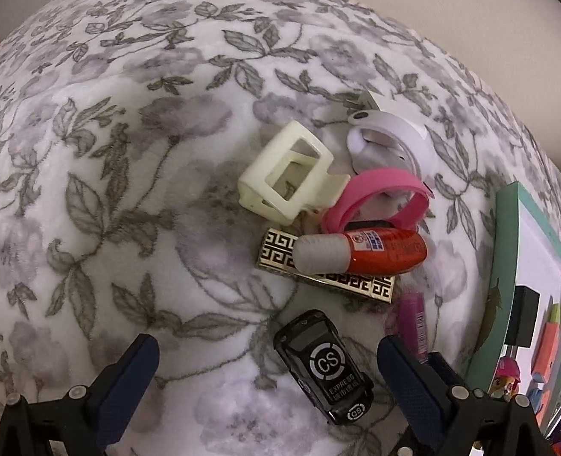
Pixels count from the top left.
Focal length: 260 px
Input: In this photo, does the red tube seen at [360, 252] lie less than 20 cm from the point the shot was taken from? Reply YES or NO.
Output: YES
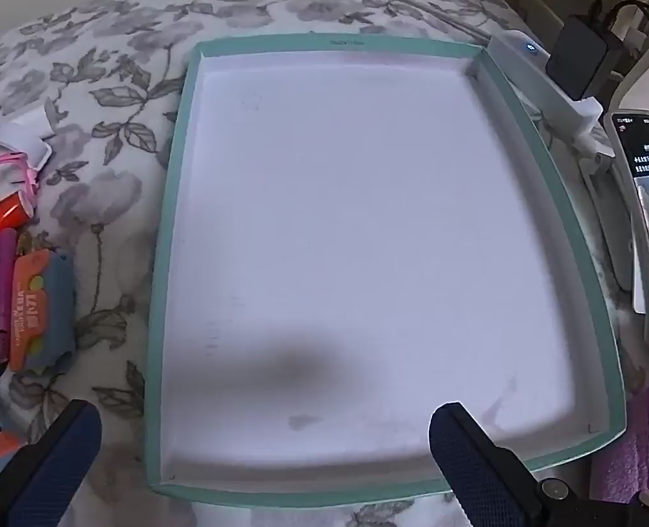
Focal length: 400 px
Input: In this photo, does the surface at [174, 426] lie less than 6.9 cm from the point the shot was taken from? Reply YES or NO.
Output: NO
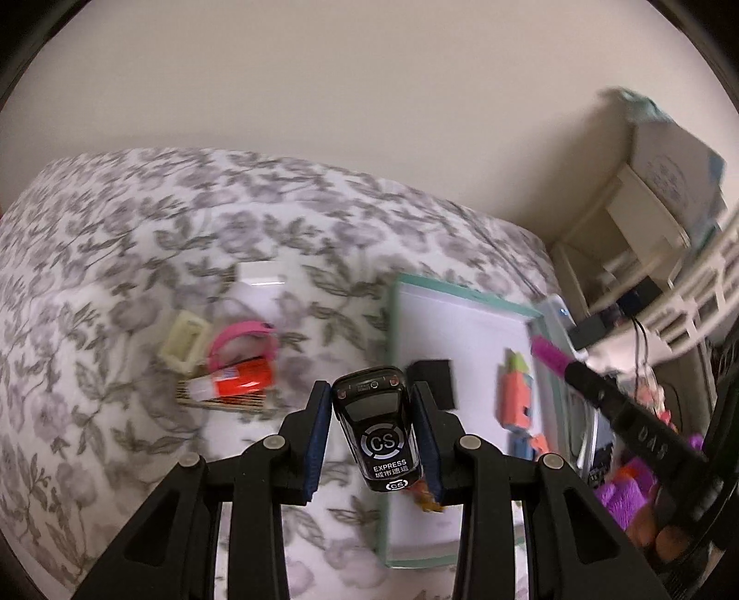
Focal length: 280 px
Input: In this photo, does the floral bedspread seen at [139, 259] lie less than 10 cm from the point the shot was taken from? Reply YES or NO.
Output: NO
